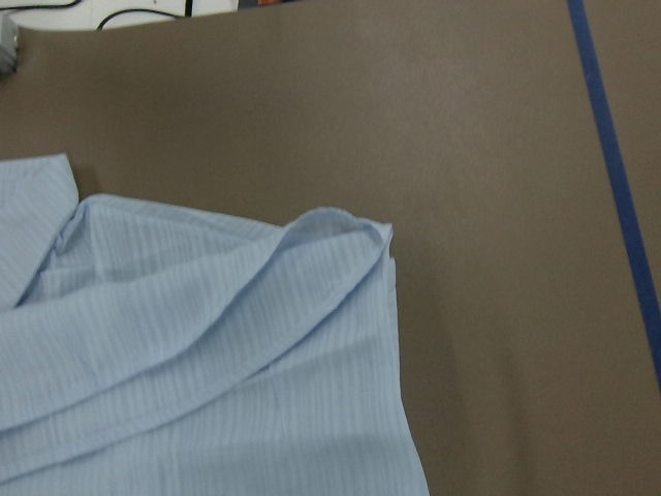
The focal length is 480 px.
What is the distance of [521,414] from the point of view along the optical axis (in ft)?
0.817

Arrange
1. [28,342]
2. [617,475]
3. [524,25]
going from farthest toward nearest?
[524,25] > [28,342] > [617,475]

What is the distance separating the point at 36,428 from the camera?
10.41 inches

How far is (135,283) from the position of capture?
281mm

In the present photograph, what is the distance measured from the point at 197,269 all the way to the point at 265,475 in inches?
4.71

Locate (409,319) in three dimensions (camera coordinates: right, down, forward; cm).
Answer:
(4.3, 4.1, 26.6)

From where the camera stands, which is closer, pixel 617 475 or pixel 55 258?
pixel 617 475

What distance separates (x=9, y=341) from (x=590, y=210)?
1.133ft

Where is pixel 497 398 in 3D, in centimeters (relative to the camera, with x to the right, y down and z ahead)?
(8.7, 8.0, 25.2)

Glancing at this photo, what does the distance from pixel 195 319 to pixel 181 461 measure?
0.075m

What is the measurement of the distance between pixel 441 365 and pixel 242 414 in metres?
0.111

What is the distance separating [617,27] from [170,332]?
333 mm

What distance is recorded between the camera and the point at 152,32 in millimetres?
328

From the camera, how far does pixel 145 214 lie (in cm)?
29.3

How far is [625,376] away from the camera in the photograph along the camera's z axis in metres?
0.249

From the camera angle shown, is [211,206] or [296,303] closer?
[296,303]

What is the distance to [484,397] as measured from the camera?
0.252 meters

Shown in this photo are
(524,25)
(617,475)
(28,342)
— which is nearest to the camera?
(617,475)

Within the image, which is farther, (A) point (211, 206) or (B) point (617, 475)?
(A) point (211, 206)

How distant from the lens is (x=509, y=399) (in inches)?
9.89

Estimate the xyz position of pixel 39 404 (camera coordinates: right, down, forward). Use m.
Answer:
(-0.164, 0.089, 0.267)

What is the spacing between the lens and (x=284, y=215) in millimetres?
288

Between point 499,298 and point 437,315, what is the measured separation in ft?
0.117
